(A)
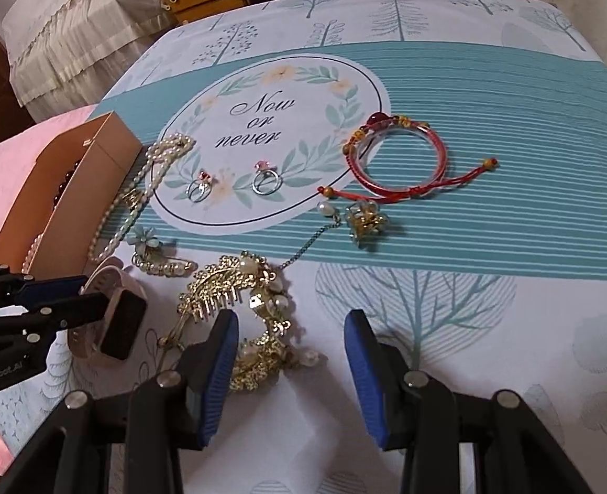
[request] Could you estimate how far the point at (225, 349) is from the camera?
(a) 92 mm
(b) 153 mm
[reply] (a)
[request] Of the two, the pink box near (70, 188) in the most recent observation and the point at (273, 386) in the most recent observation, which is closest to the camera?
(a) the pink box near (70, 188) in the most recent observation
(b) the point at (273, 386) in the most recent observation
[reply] (b)
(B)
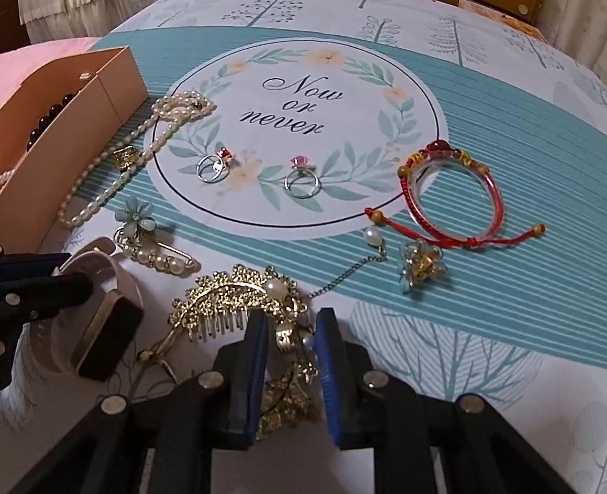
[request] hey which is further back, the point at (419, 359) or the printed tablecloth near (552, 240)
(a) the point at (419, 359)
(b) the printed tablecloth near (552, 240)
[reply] (b)
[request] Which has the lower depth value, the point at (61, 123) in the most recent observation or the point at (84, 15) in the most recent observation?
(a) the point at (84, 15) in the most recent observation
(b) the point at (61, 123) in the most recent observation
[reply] (b)
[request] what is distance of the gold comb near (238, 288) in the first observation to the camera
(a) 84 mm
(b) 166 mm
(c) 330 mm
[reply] (b)
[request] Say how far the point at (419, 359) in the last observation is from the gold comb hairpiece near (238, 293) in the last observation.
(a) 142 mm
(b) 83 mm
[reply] (b)
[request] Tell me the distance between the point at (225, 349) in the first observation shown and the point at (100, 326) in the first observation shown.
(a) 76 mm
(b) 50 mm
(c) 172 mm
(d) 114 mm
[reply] (d)
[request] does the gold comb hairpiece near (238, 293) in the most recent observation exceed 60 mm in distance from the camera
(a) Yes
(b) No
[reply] (a)
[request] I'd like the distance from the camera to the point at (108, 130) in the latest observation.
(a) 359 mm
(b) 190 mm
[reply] (b)
